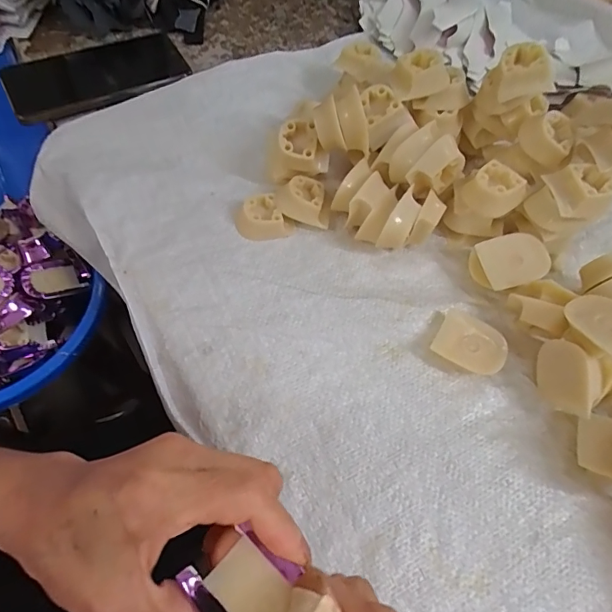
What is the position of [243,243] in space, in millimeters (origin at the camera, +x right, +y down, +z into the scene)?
(-50, -50, 348)

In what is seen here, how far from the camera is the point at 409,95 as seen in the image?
1.089ft

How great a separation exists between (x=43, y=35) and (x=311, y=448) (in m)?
0.495

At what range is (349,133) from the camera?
322 mm

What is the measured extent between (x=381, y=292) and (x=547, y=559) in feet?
0.642

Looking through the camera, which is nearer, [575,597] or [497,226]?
[575,597]

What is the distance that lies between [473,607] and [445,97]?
13.73 inches

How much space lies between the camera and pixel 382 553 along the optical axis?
25.1cm

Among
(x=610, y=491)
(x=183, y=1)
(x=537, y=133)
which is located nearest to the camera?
(x=610, y=491)

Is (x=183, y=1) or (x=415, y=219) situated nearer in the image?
(x=415, y=219)

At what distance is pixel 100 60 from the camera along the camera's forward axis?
448 millimetres

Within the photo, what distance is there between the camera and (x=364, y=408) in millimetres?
291

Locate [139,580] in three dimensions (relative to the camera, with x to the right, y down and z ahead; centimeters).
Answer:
(-6.5, 10.8, 17.1)

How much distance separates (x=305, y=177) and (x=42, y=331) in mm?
298

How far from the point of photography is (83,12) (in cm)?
44.5

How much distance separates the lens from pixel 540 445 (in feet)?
0.942

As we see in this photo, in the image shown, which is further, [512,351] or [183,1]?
[183,1]

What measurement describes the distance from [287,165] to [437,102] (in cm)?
12.9

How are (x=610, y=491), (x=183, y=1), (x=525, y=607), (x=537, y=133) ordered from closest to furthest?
(x=525, y=607) < (x=610, y=491) < (x=537, y=133) < (x=183, y=1)

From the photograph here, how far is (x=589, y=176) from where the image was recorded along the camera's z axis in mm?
307

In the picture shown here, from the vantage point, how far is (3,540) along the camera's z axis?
0.593 feet

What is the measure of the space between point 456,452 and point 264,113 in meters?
0.335

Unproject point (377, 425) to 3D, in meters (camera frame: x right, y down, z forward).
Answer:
(0.047, 0.079, 0.286)
